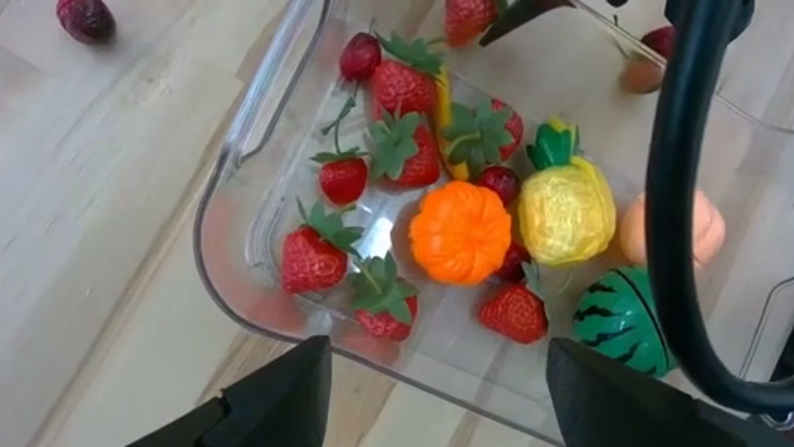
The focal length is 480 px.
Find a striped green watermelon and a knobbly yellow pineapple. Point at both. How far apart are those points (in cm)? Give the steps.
Striped green watermelon: pixel (621, 316), depth ≈ 23.4 cm
Knobbly yellow pineapple: pixel (563, 212), depth ≈ 23.6 cm
Gap across the image ≈ 5.8 cm
Depth gap = 23.6 - 23.4 = 0.2 cm
Distance = sqrt(gap across the image^2 + depth gap^2) = sqrt(5.8^2 + 0.2^2) = 5.8 cm
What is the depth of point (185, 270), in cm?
24.0
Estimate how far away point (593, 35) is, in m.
0.290
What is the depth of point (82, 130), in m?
0.228
